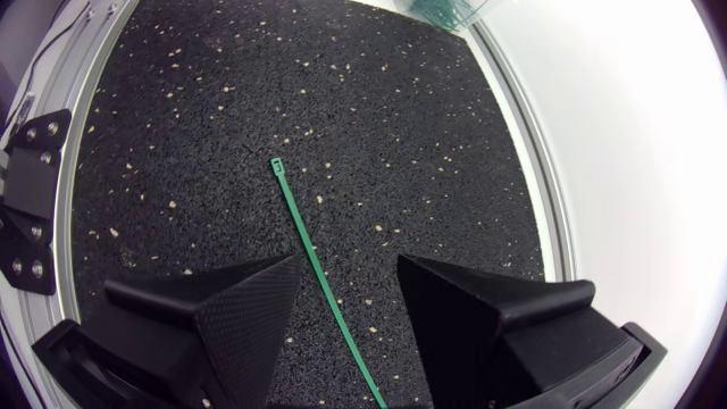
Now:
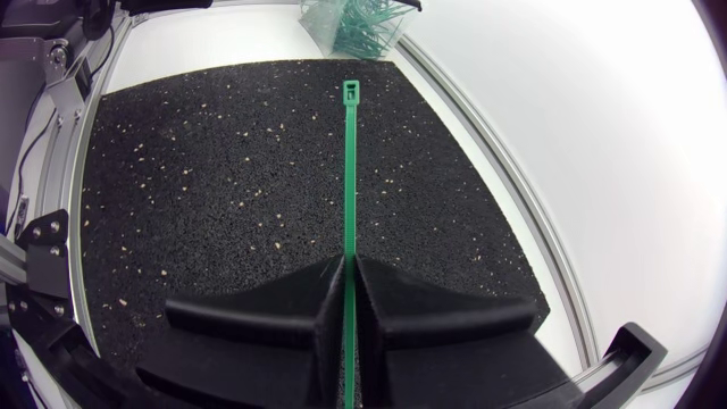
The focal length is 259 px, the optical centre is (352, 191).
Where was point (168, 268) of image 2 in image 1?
[179, 200]
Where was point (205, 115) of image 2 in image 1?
[262, 33]
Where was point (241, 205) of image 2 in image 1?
[286, 141]
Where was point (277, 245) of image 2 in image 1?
[319, 200]
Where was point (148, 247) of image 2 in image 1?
[159, 169]
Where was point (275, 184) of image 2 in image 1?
[330, 128]
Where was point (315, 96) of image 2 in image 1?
[387, 46]
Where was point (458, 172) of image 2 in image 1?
[508, 170]
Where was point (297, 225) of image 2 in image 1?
[346, 181]
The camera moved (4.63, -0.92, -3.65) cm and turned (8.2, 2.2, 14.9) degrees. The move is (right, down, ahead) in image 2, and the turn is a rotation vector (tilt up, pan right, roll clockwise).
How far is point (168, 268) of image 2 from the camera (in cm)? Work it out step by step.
In image 1: (179, 200)
Lens distortion: too large to triangulate
Depth by eye ≈ 19.7 cm
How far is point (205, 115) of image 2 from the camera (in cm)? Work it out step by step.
In image 1: (262, 33)
Lens distortion: too large to triangulate
Depth by eye ≈ 29.6 cm
